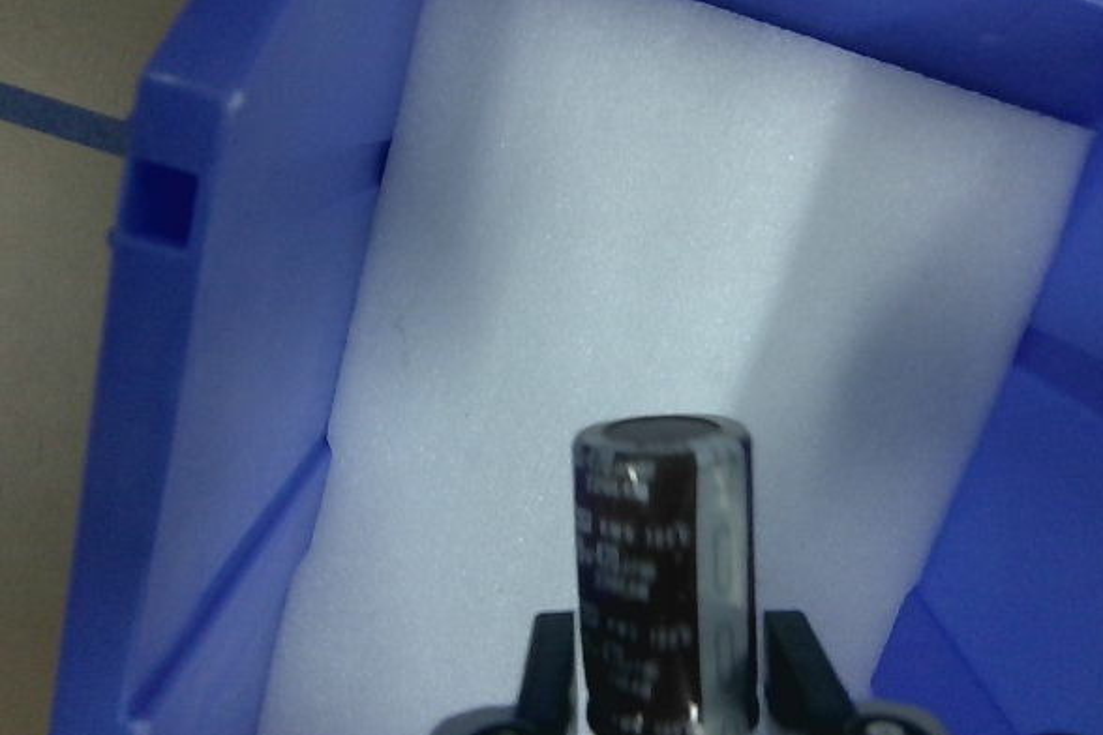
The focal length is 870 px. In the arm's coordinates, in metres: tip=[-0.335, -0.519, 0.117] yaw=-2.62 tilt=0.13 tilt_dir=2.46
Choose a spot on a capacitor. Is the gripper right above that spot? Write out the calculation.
Capacitor: pixel (664, 529)
Where the gripper would land: (670, 663)
Error right in the picture ~ -0.002 m
Error up in the picture ~ 0.032 m
Picture right, in the arm's axes = (cos(yaw), sin(yaw)) = (cos(-2.62), sin(-2.62)) = (-0.867, -0.498)
Picture up, in the arm's axes = (-sin(yaw), cos(yaw)) = (0.498, -0.867)
Move = error right * picture right + error up * picture up = -0.002 * (-0.867, -0.498) + 0.032 * (0.498, -0.867) = (0.018, -0.027) m
New position = tip + move = (-0.335, -0.519) + (0.018, -0.027) = (-0.317, -0.546) m
Distance to move = sqrt(0.018**2 + (-0.027)**2) = 0.032 m
Lined up (within 0.02 m)? 0.032 >= 0.02, so no
